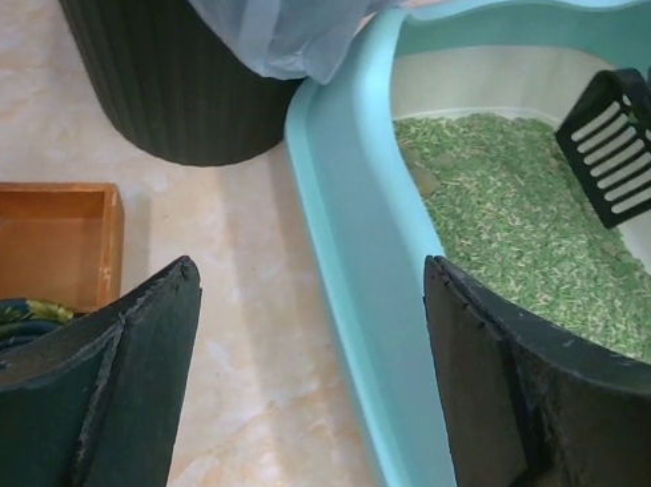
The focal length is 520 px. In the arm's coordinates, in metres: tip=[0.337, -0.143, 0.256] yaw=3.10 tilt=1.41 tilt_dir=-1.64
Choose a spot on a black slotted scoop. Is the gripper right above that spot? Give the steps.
Black slotted scoop: at (631, 161)
Where the gripper would land: (250, 407)
Offset right in the picture ≈ 0.252 m
Offset up in the picture ≈ 0.156 m
Picture right, in the arm's axes = (cos(yaw), sin(yaw)) = (cos(3.10), sin(3.10)) = (-0.999, 0.042)
Picture up, in the arm's axes = (-sin(yaw), cos(yaw)) = (-0.042, -0.999)
Move = offset right × picture right + offset up × picture up = 0.252 × (-0.999, 0.042) + 0.156 × (-0.042, -0.999) = (-0.258, -0.145) m
New position = tip + move = (0.337, -0.143) + (-0.258, -0.145) = (0.079, -0.288) m
Distance to move = √((-0.258)² + (-0.145)²) = 0.296 m
Lined up (within 0.02 m)? 0.296 ≥ 0.02, so no
